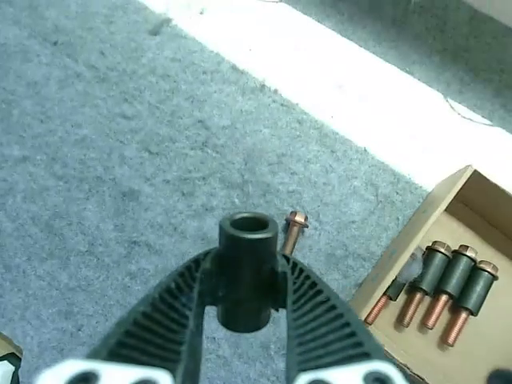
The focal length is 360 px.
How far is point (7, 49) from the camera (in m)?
0.338
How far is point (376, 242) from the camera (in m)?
0.308
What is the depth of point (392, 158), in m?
0.333
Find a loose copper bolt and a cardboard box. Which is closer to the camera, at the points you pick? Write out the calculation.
Loose copper bolt: at (294, 230), depth ~ 29.6 cm
Cardboard box: at (444, 201), depth ~ 26.7 cm
Comparison: 26.7 < 29.6
Closer: cardboard box
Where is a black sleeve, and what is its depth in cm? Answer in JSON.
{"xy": [247, 241], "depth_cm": 10.4}
